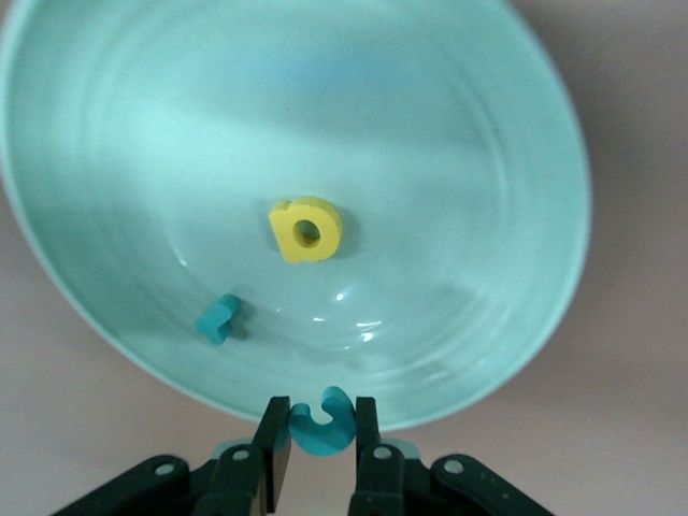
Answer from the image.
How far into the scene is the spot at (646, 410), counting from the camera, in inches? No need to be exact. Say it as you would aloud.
Seven inches
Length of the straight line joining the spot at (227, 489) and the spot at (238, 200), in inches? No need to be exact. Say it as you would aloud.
Four inches
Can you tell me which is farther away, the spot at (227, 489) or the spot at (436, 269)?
The spot at (436, 269)
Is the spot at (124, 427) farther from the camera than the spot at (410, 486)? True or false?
True
